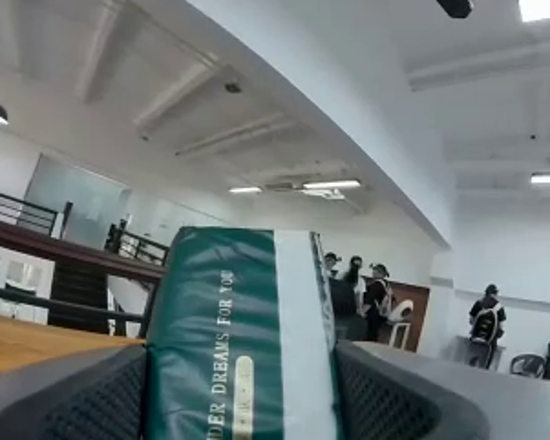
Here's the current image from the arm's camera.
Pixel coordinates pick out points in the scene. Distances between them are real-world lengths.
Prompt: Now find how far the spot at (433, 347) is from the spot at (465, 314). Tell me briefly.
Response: I'd say 0.74 m.

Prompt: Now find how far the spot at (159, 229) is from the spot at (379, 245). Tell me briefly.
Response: I'd say 5.07 m.

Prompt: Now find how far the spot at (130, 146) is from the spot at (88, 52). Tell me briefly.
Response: I'd say 2.64 m.

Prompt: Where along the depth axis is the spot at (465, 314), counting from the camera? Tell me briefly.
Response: Around 4.01 m.

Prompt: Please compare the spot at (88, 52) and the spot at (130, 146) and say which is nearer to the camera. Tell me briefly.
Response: The spot at (88, 52) is closest.

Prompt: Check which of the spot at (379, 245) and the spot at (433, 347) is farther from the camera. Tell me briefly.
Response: I'd go with the spot at (379, 245).

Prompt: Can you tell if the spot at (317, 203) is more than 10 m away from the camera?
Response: Nope.

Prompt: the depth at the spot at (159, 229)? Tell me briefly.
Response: About 6.49 m.

